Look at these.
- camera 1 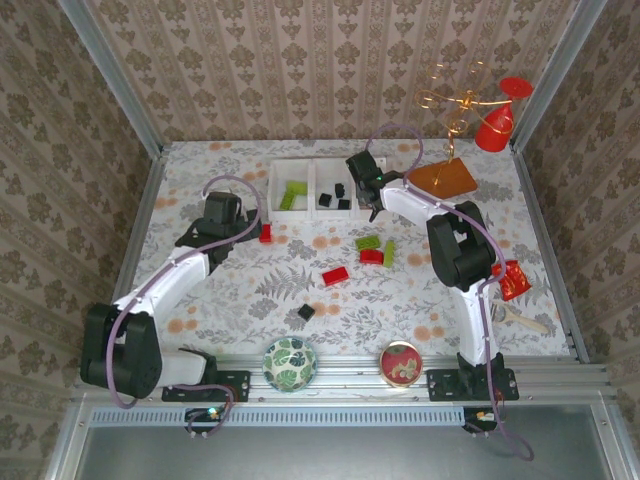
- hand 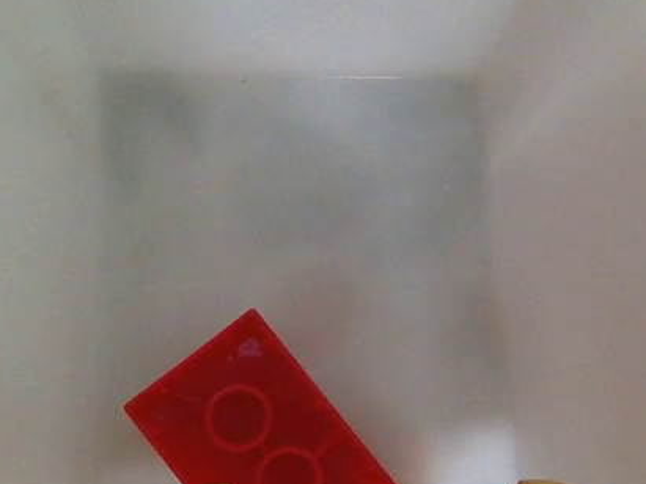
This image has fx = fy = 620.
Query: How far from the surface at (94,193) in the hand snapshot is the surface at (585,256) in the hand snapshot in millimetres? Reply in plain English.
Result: Around 108 mm, point to point.
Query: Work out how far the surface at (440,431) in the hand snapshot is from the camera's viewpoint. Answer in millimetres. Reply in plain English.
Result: Roughly 147 mm.
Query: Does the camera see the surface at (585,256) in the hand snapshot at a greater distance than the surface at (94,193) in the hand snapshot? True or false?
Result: false
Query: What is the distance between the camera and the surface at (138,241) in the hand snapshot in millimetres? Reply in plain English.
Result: That's 152 mm.
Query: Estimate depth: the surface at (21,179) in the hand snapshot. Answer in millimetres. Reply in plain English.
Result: 101 mm or so.
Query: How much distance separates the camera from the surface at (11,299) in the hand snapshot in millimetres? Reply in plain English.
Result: Maybe 95 mm.
